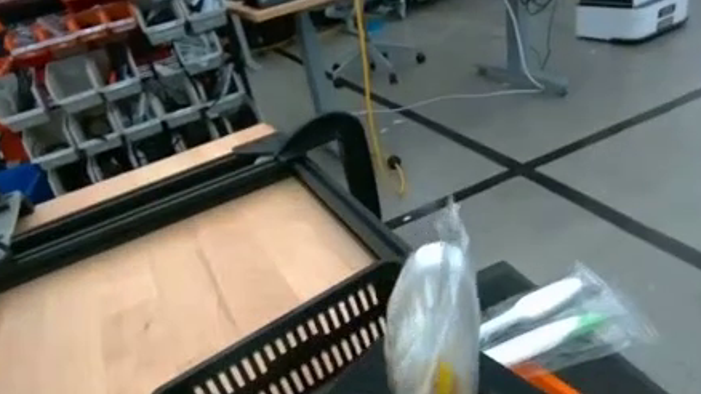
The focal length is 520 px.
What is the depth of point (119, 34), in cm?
179.4
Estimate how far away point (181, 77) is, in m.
1.937
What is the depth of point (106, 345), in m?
0.380
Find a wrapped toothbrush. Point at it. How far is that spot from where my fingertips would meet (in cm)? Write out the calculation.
Where the fingertips would meet: pixel (416, 357), depth ≈ 10.9 cm
Wrapped toothbrush: pixel (426, 340), depth ≈ 8.2 cm
Forward = object depth − fingertip depth = 8.2 − 10.9 = -2.7 cm
Right of the fingertips ≈ -0.1 cm
Down from the fingertips ≈ -0.7 cm
Straight-line distance = √(forward² + right² + down²) = √((-2.7)² + (-0.1)² + (-0.7)²) = 2.8 cm
